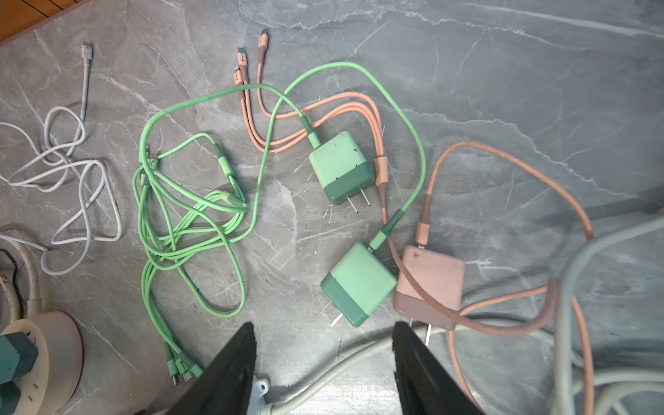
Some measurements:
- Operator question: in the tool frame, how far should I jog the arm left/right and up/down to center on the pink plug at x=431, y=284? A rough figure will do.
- Right: 0.08 metres; down: 0.03 metres
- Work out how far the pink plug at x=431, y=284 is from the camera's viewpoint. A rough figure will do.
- 0.16 metres
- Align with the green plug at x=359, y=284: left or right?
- Right
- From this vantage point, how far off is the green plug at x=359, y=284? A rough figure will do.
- 0.17 metres
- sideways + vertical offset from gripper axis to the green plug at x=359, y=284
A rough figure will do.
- Right: 0.03 metres; down: 0.04 metres
